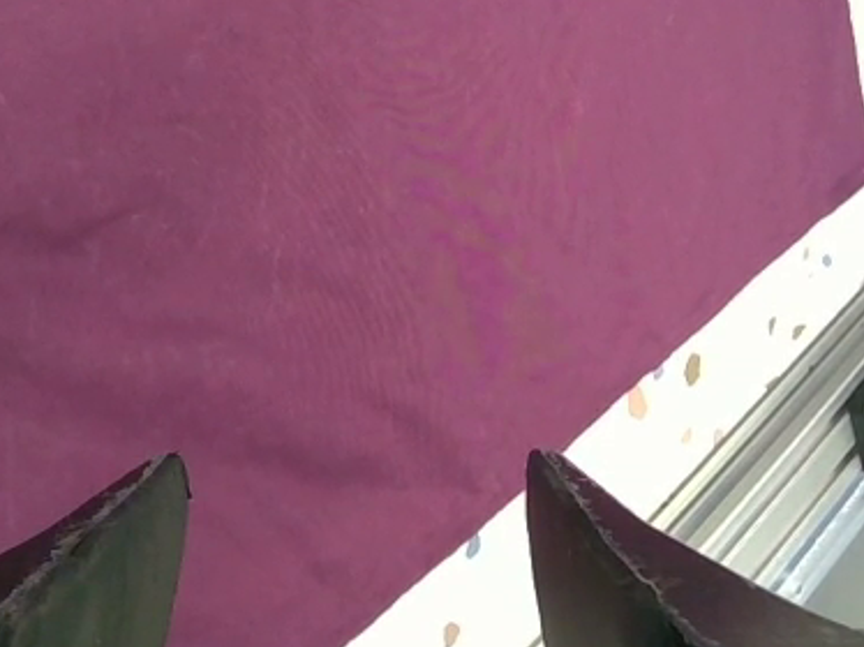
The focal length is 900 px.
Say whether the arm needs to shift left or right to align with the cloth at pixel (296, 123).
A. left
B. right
A
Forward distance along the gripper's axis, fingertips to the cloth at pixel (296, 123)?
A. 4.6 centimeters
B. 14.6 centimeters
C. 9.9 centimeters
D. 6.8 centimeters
B
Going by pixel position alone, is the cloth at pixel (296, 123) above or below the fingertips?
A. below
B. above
B
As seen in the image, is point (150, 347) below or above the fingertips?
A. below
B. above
B
